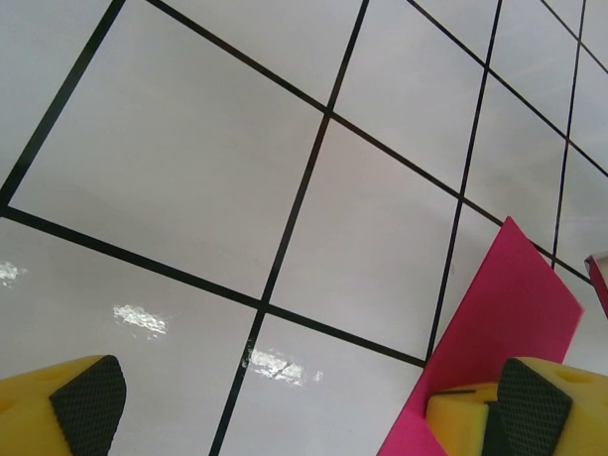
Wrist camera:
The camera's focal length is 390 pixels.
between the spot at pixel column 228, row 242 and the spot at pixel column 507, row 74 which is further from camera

the spot at pixel column 507, row 74

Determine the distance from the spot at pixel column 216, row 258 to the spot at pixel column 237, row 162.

4.2 centimetres

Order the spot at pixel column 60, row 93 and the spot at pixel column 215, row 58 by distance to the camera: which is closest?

the spot at pixel column 60, row 93

